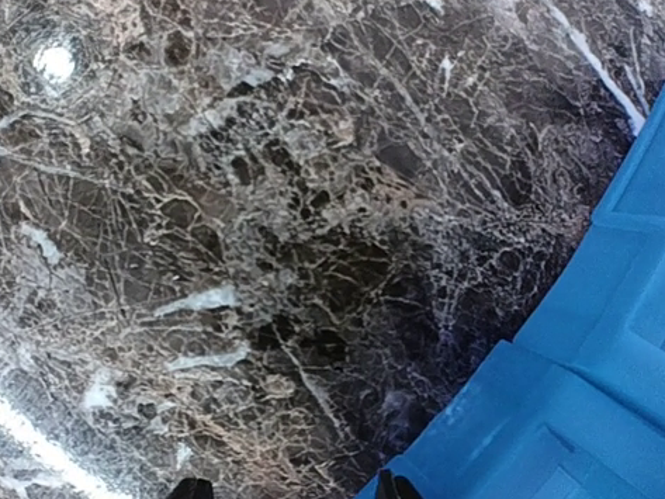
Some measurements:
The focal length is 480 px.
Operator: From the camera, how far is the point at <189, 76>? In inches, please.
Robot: It's 5 inches away.
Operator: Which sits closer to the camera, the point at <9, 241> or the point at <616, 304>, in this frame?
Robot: The point at <616, 304> is closest.
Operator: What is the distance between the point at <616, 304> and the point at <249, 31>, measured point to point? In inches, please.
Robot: It's about 5 inches.
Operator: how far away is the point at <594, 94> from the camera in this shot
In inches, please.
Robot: 6 inches from the camera.
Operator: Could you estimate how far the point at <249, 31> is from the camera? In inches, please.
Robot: It's roughly 5 inches from the lens.
